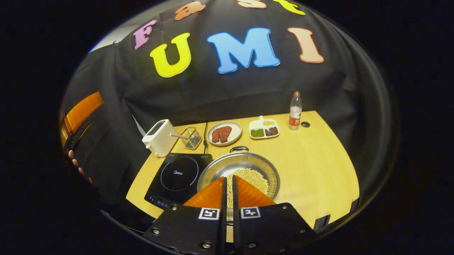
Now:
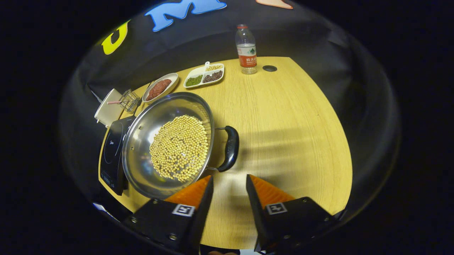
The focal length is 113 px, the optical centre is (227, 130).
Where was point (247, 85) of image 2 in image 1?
[295, 140]
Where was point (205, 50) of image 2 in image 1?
[259, 103]
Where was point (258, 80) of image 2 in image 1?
[300, 136]
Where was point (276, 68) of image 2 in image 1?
[309, 124]
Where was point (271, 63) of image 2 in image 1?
[306, 119]
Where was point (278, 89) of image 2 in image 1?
[313, 142]
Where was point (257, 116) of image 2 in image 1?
[305, 160]
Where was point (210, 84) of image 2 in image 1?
[270, 138]
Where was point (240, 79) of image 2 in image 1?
[289, 135]
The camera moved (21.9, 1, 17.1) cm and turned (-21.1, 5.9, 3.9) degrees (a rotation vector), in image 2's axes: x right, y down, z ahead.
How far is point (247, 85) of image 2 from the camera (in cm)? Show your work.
In image 1: (295, 140)
Lens distortion: too large to triangulate
Estimated depth ≈ 33.2 cm
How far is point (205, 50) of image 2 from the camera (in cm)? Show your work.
In image 1: (259, 103)
Lens distortion: too large to triangulate
Estimated depth ≈ 38.9 cm
